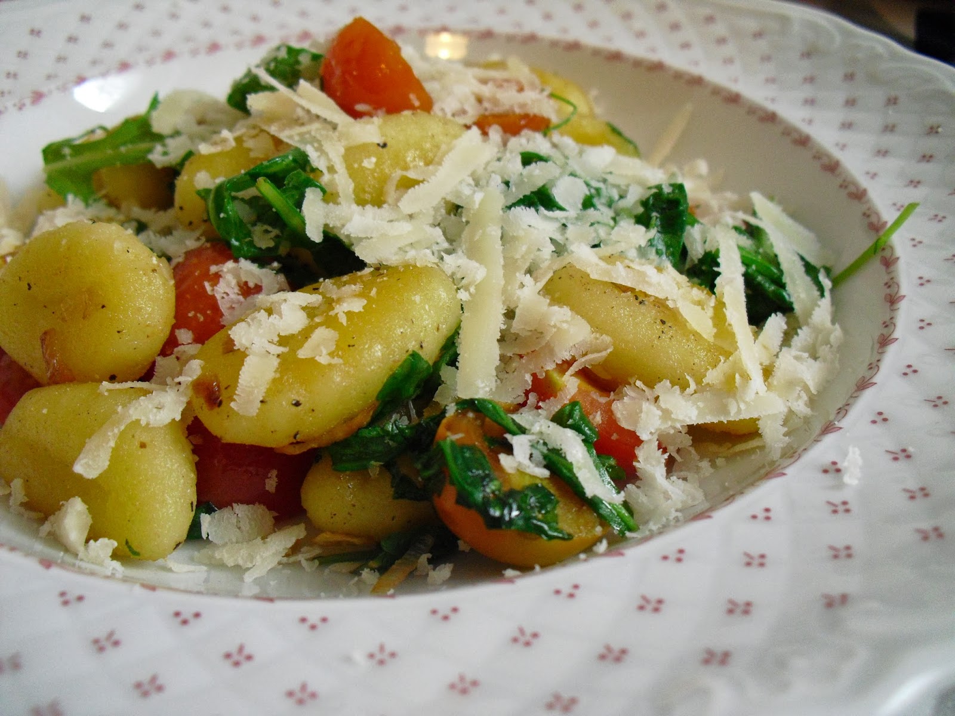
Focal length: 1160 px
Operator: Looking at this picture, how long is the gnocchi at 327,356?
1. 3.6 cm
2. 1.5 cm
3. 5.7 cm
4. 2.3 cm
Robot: 1.
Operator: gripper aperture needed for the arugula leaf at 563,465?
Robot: 0.8 cm
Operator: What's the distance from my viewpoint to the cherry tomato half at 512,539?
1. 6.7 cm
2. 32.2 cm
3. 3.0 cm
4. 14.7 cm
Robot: 4.
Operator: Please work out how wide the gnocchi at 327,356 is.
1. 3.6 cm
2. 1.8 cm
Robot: 2.
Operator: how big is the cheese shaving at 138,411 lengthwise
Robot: 2.1 cm
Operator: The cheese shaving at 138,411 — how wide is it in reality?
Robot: 0.7 cm
